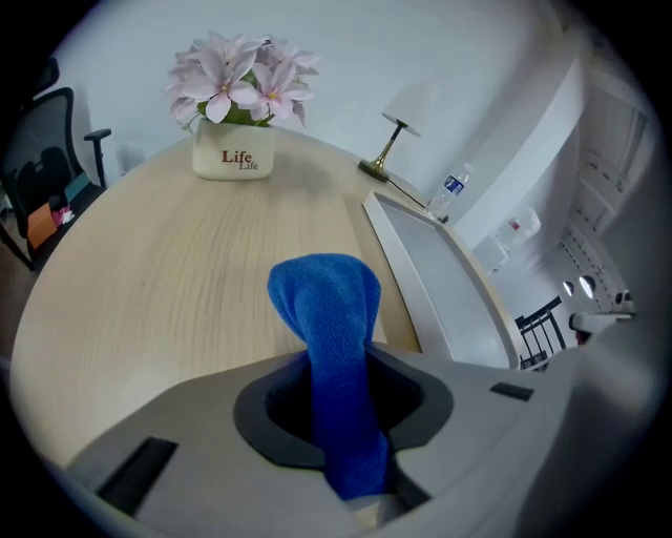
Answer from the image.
What's the camera depth reading for the spot at [201, 302], in cm? Roughly is fine. 9 cm
Where along the depth axis is the tray at [429, 273], counting from the camera, in cm? Roughly is fine. 22 cm
please estimate depth for the cloth at [327, 306]
Use cm. Roughly is fine. 9 cm
Estimate, in the real 3D scene, the distance from the cloth at [327, 306] to the tray at [429, 273]. Use cm. Roughly is fine. 20 cm
Okay, the spot at [305, 245] versus the spot at [244, 353]: which one's closer to the camera? The spot at [244, 353]
Okay, the spot at [195, 263] versus the spot at [321, 385]: which one's closer to the camera? The spot at [321, 385]
